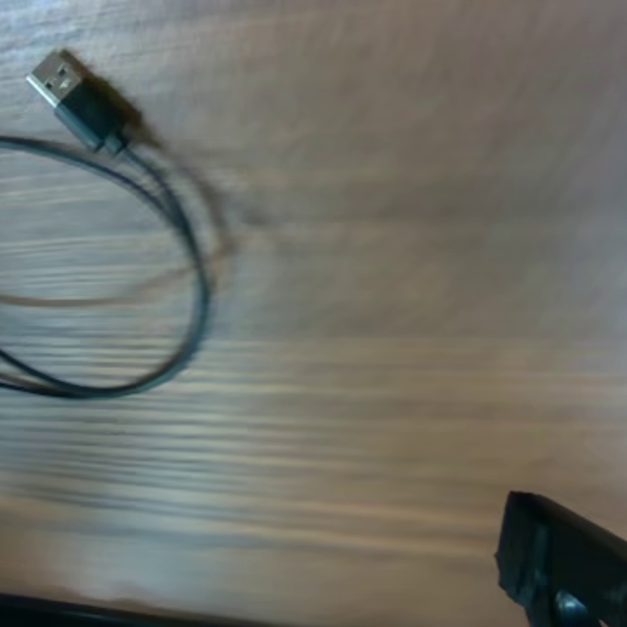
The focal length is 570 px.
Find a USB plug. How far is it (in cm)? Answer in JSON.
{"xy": [79, 98], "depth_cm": 17.4}
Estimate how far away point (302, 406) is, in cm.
23.4
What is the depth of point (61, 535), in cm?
33.5
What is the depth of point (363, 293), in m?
0.198
